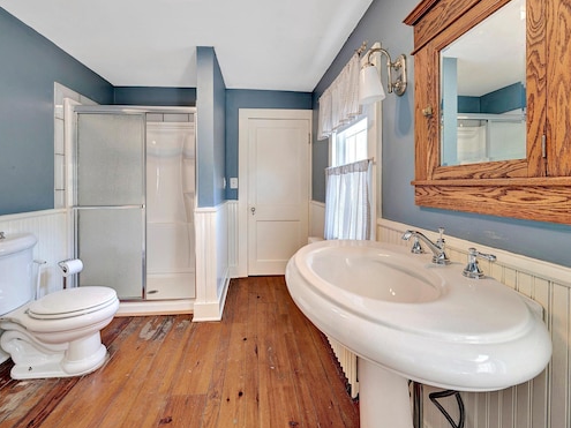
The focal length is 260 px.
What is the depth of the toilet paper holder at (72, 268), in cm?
195.3
